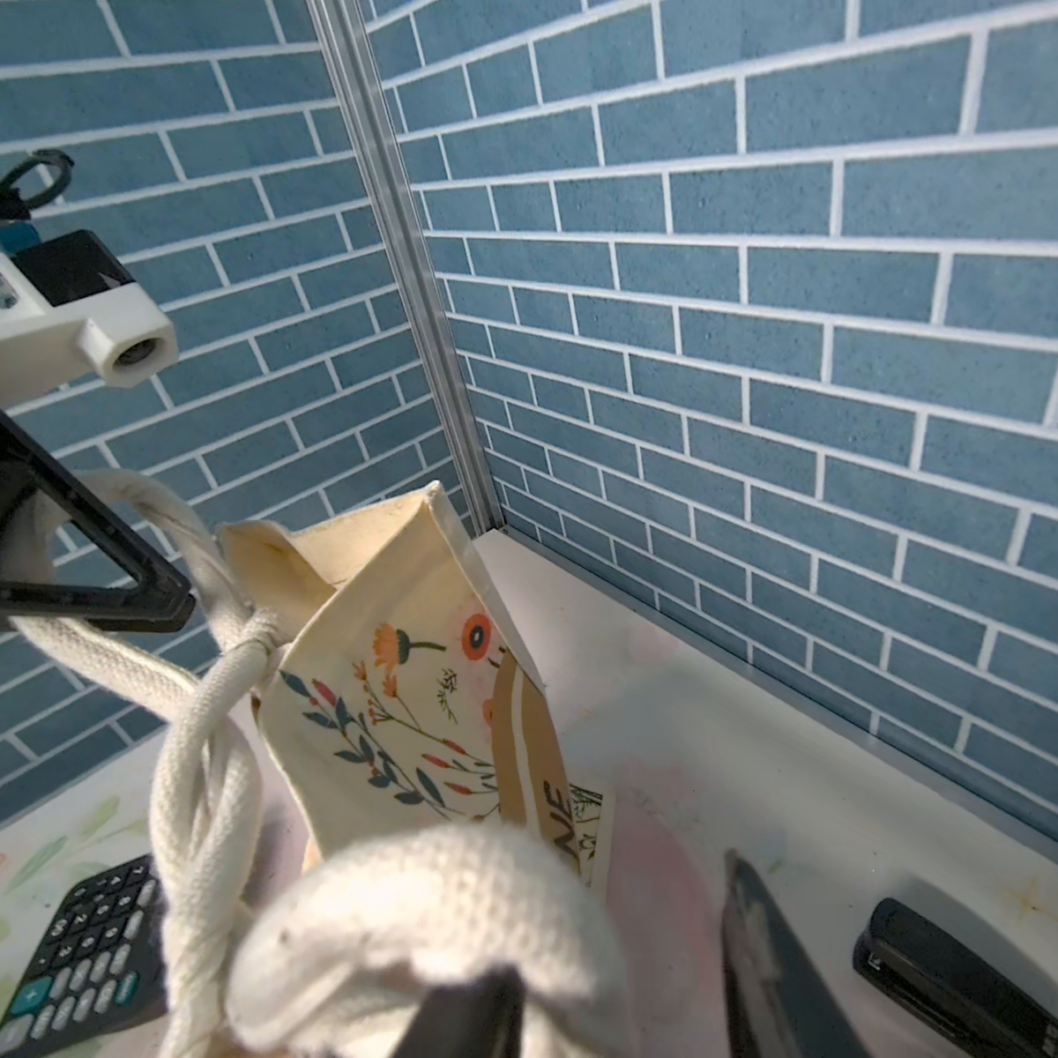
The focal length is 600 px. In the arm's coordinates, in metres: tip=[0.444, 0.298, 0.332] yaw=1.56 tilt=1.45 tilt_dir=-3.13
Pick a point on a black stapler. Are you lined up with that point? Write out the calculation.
Black stapler: at (963, 980)
Going straight down, the gripper lands: below the picture
Error right in the picture ≈ 0.156 m
Error up in the picture ≈ 0.095 m
Picture right, in the arm's axes = (cos(yaw), sin(yaw)) = (cos(1.56), sin(1.56)) = (0.011, 1.000)
Picture up, in the arm's axes = (-sin(yaw), cos(yaw)) = (-1.000, 0.011)
Move = error right · picture right + error up · picture up = 0.156 · (0.011, 1.000) + 0.095 · (-1.000, 0.011) = (-0.093, 0.157) m
New position = tip + move = (0.444, 0.298) + (-0.093, 0.157) = (0.351, 0.455) m
Distance to move = √((-0.093)² + 0.157²) = 0.182 m
Lined up (within 0.02 m)? 0.182 ≥ 0.02, so no
